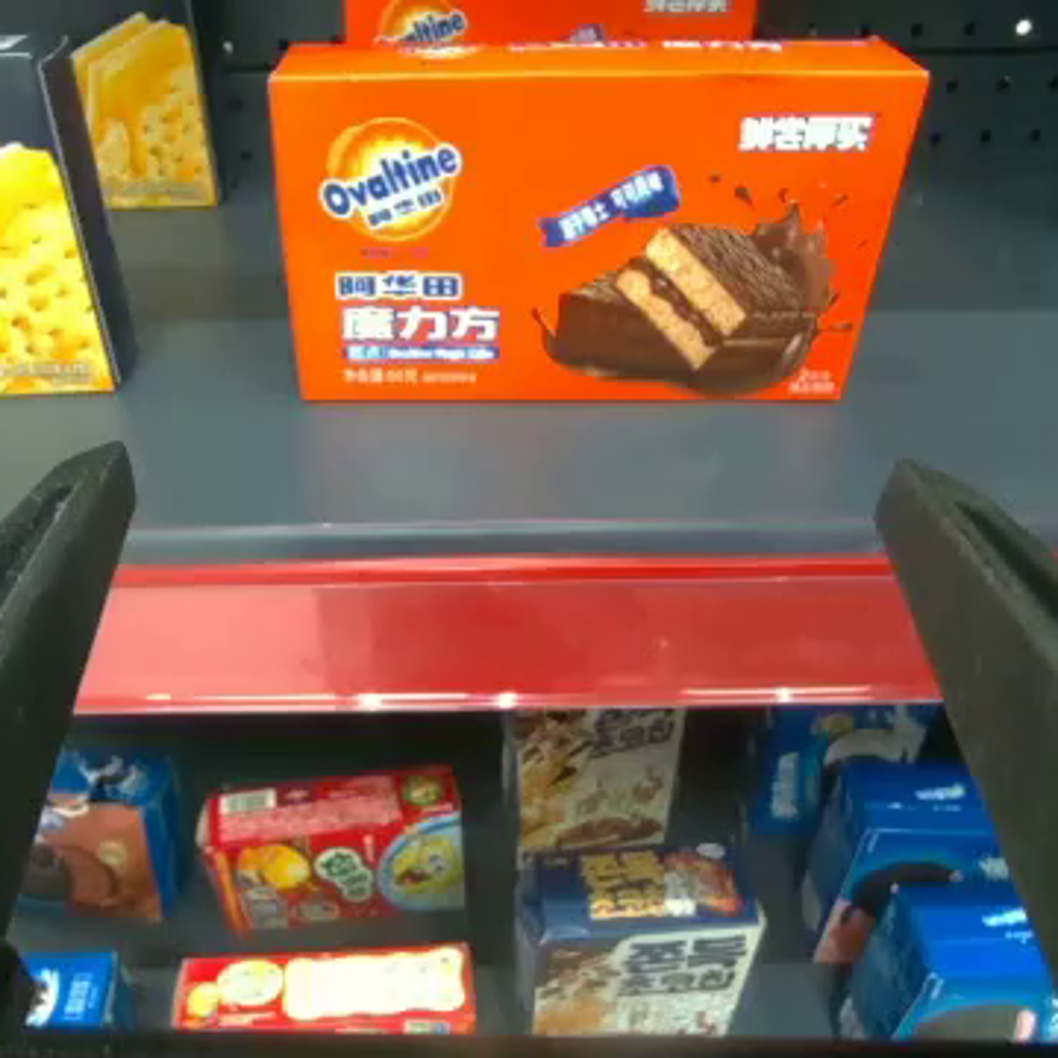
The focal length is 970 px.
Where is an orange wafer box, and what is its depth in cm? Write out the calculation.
Pixel: (592, 218)
Opposite edges: (280, 220), (889, 220)
Span in pixels = 889 - 280 = 609 px
True span ≈ 16.9 cm
Depth = focal length * true span / span in pixels = 970 * 16.9 / 609 = 26.9 cm
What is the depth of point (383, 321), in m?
0.29
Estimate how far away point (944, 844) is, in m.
0.48
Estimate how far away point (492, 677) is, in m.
0.26
